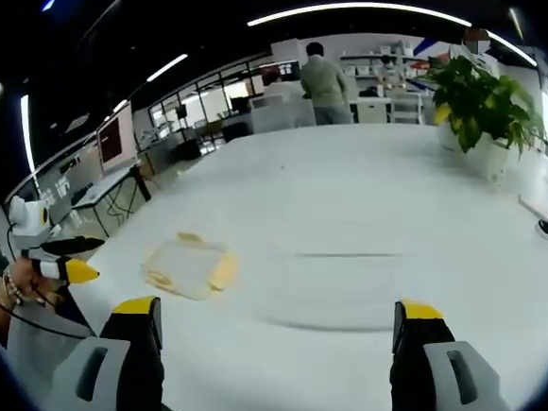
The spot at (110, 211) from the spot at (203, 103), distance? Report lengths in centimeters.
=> 473.7 centimeters or so.
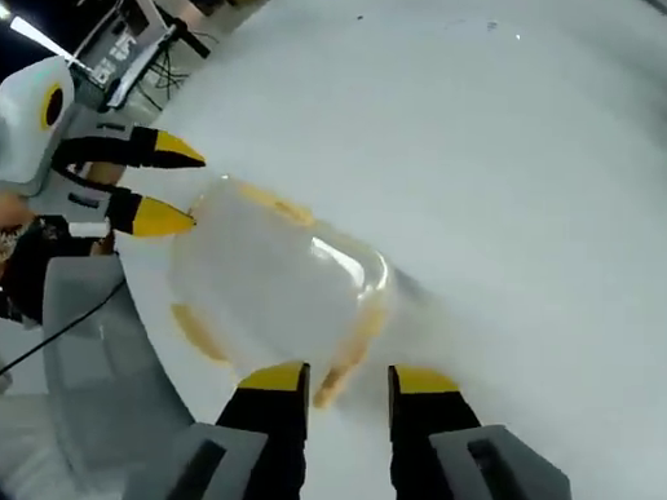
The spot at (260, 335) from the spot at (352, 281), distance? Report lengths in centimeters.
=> 9.8 centimeters or so.
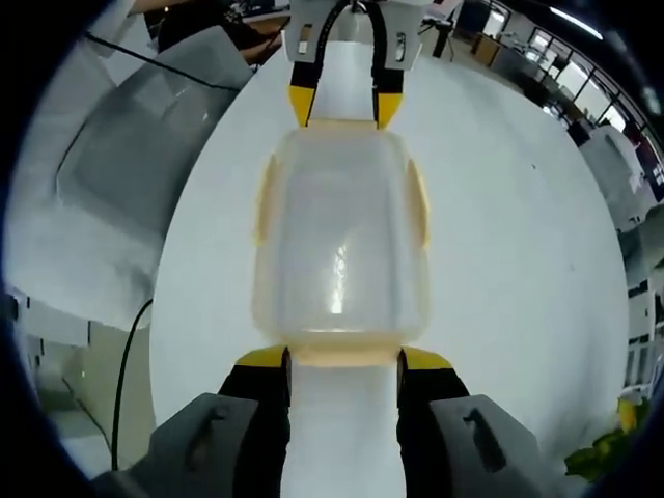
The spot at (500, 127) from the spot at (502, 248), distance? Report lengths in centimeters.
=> 31.7 centimeters or so.
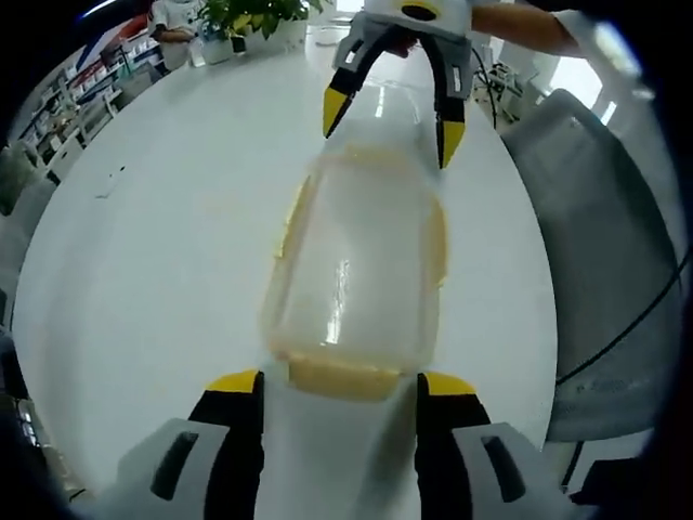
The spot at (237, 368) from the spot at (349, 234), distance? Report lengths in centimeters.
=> 11.9 centimeters or so.
